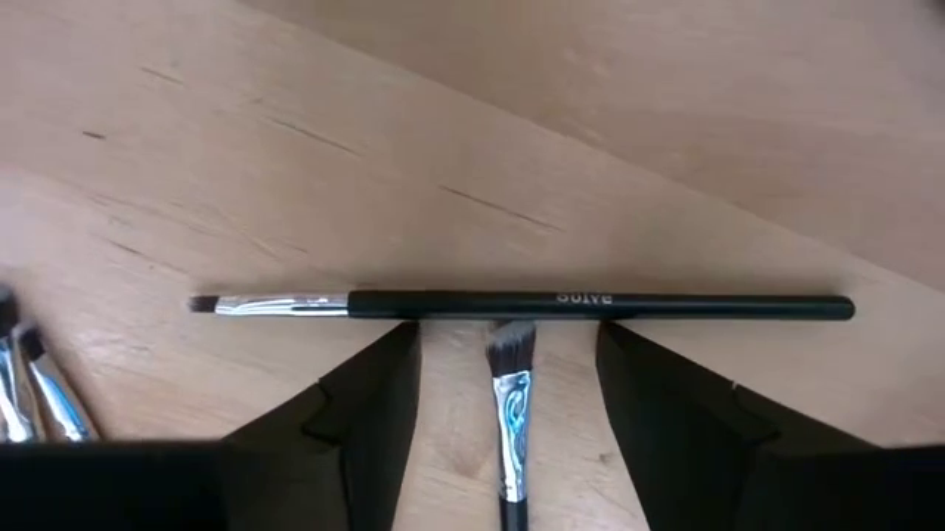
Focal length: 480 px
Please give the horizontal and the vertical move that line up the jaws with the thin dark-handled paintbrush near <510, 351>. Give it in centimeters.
left 0.1 cm, down 0.2 cm
